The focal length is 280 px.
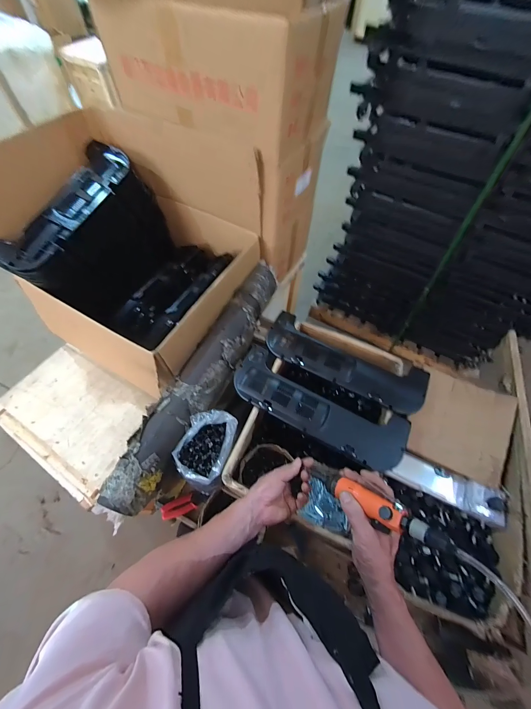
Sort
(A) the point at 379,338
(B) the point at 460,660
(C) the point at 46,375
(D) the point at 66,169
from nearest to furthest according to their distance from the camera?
(B) the point at 460,660
(D) the point at 66,169
(C) the point at 46,375
(A) the point at 379,338

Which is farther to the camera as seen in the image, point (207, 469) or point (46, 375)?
point (46, 375)

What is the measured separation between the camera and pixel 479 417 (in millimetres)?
774

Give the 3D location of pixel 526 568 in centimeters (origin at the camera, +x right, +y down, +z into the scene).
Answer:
(56.4, 46.2, 60.6)

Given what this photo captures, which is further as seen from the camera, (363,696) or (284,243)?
(284,243)

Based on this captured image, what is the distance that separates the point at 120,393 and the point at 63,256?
0.460 m

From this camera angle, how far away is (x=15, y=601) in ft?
4.069

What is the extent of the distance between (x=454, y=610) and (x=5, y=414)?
1.370 m

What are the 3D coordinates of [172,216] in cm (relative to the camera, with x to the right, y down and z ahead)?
(-36.9, -54.8, 111.4)

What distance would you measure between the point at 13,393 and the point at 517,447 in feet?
5.075

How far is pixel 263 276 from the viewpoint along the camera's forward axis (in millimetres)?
985

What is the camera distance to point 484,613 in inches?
23.41

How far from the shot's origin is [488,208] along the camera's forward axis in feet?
3.482

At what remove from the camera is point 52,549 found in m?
1.328

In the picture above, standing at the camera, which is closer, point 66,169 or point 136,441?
point 136,441

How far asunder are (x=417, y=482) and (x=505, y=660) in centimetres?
41.3

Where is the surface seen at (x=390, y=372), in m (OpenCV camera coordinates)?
(0.363, 0.053, 0.810)

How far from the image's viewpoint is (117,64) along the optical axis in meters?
0.758

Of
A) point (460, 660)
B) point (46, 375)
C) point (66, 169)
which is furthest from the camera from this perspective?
point (46, 375)

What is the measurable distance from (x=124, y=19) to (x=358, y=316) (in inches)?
62.86

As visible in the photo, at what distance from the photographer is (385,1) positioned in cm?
82.7

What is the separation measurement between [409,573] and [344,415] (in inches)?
14.76

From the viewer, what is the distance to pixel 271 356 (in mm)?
826
